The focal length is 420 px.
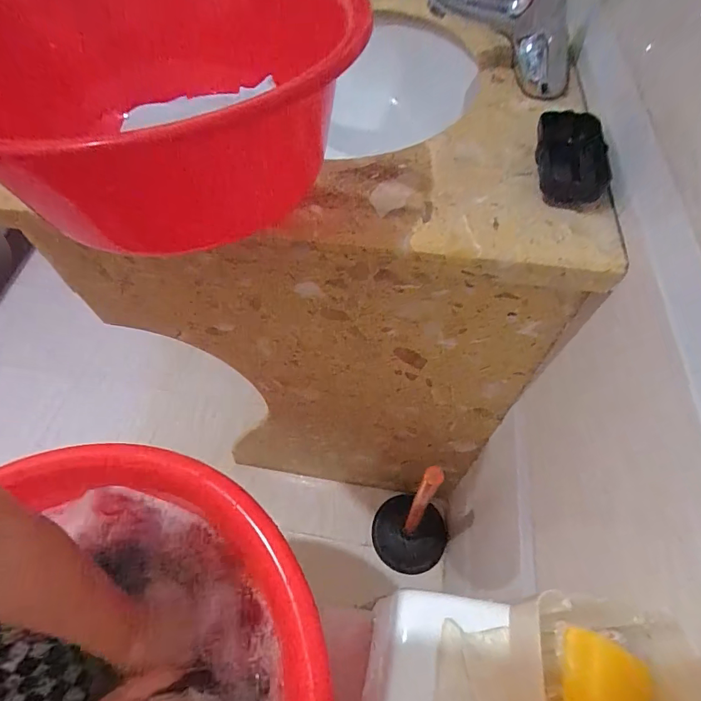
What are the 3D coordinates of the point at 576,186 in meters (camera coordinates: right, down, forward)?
(0.195, -0.142, 0.360)

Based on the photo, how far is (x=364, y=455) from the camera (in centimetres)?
82.4

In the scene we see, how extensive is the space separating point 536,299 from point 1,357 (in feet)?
5.301

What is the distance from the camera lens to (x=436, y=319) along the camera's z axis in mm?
437

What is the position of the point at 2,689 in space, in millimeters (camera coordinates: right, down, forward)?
(-337, 328, 405)

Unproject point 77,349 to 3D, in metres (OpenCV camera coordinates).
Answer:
(-0.895, -0.003, 1.368)

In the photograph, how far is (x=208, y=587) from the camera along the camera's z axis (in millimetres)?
461

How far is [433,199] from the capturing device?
361 millimetres

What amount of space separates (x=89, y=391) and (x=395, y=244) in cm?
140.4

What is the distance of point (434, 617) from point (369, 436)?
1.575 ft

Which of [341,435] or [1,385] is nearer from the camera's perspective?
[341,435]

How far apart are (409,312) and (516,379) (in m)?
0.168

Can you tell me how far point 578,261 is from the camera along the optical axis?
319 mm

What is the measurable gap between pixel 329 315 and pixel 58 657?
1.508 feet

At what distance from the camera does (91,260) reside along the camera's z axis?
0.450 metres

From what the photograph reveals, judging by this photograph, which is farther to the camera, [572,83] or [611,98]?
[572,83]

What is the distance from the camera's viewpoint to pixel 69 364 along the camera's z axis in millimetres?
1366

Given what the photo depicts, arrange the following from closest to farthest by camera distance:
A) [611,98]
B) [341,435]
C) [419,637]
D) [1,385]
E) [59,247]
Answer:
[419,637] → [611,98] → [59,247] → [341,435] → [1,385]

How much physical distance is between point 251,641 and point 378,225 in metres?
0.430

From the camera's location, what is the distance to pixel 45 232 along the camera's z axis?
423 millimetres

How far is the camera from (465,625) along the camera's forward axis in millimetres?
251

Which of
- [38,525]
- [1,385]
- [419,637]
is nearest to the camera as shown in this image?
[419,637]
